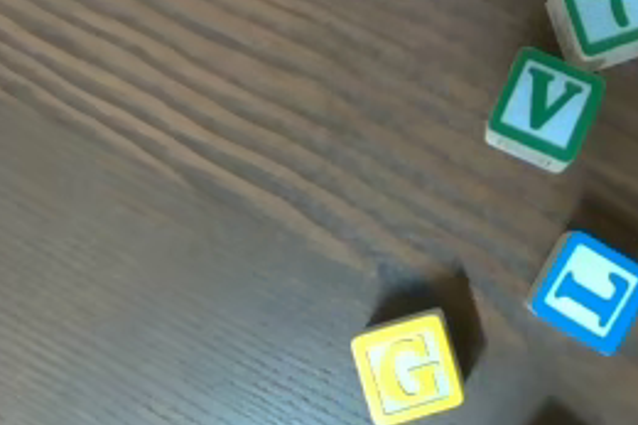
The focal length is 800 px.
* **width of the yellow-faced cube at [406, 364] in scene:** 31 mm
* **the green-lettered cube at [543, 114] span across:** 30 mm
